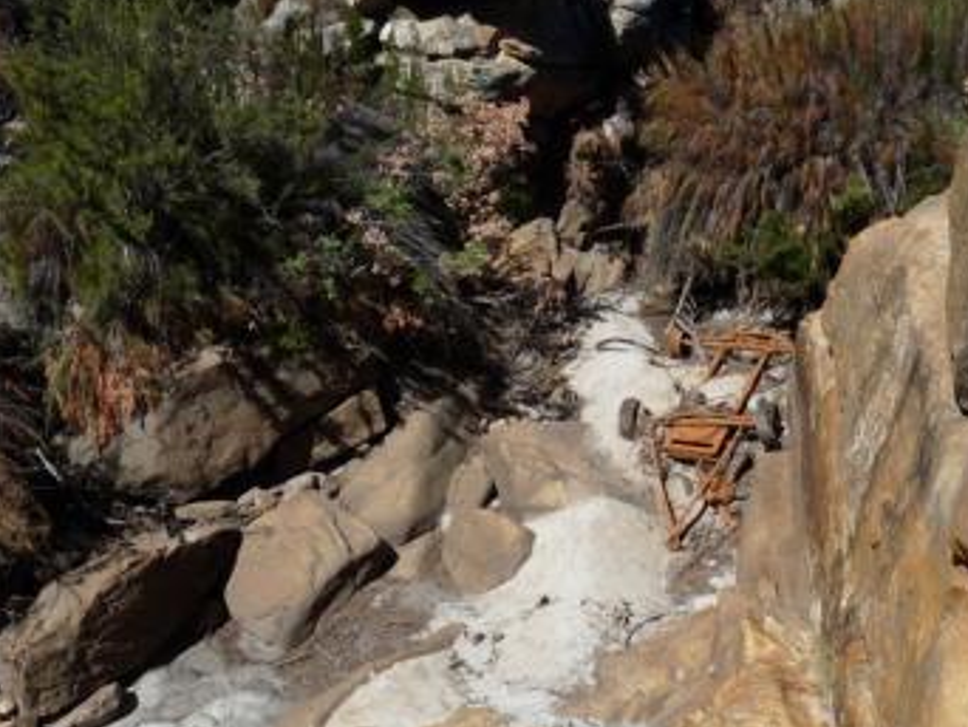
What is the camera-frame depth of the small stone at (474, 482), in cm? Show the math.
Edges: (470, 453), (470, 508)
Physical span across the line of sight ≈ 28.3 cm
Apparent span = 508 - 453 = 55 px
Focal length ≈ 1120 px
Distance from the camera = focal length × physical span / apparent span = 1120 × 28.3 / 55 = 576.3 cm
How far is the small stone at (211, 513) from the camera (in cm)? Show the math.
Edges: (174, 514), (238, 509)
Physical span across the line of sight ≈ 31.2 cm
Apparent span = √((238 - 174)² + (514 - 509)²) = 64 px
Distance from the camera = focal length × physical span / apparent span = 1120 × 31.2 / 64 = 546.0 cm
